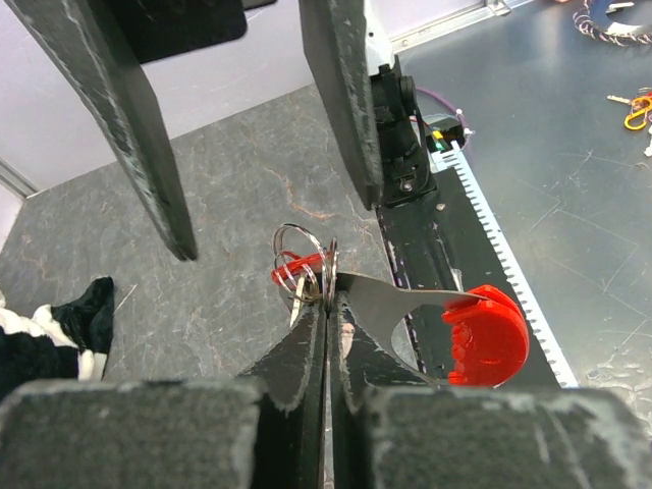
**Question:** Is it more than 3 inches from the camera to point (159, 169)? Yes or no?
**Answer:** yes

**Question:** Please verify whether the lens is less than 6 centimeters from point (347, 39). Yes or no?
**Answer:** no

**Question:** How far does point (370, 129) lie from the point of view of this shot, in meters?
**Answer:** about 0.114 meters

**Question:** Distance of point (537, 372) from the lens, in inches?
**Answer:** about 15.6 inches

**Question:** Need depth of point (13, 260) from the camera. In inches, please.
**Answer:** about 31.7 inches

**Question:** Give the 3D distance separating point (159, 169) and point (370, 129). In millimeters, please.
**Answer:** about 54 millimeters

